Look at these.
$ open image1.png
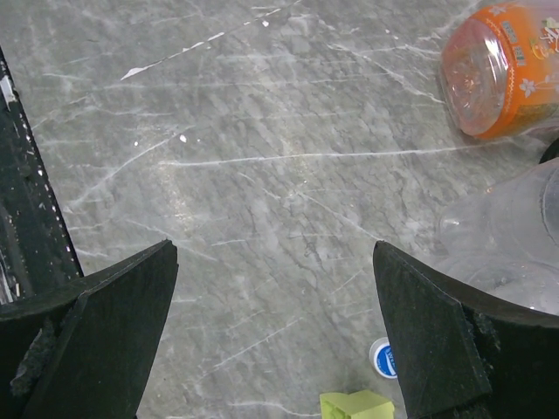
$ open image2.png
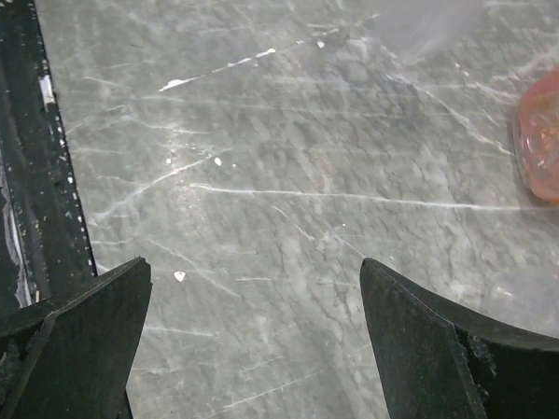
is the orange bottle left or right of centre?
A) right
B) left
A
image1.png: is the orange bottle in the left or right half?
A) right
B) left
A
